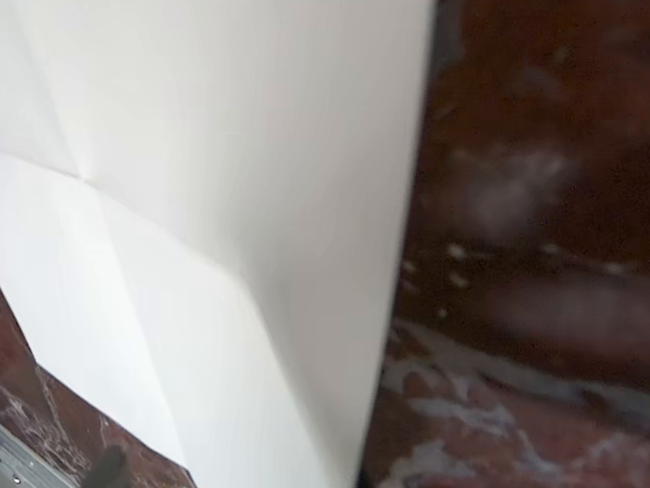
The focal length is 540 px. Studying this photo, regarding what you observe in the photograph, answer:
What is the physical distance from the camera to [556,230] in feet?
0.251

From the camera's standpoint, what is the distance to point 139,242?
0.129 meters

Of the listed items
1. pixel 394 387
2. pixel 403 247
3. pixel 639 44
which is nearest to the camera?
pixel 639 44

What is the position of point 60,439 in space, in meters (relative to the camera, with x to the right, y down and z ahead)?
(-0.157, 0.106, 0.316)

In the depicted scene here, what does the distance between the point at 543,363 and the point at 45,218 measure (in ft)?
0.432

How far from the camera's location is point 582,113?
66 millimetres

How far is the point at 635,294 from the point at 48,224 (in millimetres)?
144

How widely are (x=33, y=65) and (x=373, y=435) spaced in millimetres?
105

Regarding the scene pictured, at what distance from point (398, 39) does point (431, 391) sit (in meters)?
0.064

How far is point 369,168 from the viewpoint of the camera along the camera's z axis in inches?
3.32

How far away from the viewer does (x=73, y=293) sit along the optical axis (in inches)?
6.96

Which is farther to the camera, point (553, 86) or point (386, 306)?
point (386, 306)

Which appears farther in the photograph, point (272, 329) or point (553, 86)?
point (272, 329)

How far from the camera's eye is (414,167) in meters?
0.081

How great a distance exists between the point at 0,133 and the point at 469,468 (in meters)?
0.135

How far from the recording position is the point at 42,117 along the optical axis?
11.5cm

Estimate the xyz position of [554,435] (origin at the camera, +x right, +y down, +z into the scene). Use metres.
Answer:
(0.035, 0.027, 0.101)

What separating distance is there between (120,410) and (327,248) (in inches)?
6.29

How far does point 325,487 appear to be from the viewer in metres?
0.159

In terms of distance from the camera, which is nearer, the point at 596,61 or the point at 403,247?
the point at 596,61

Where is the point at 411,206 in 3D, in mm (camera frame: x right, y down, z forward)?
(12, -6, 85)

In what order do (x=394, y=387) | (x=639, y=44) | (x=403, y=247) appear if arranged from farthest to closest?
1. (x=394, y=387)
2. (x=403, y=247)
3. (x=639, y=44)

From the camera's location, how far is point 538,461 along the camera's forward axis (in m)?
0.108
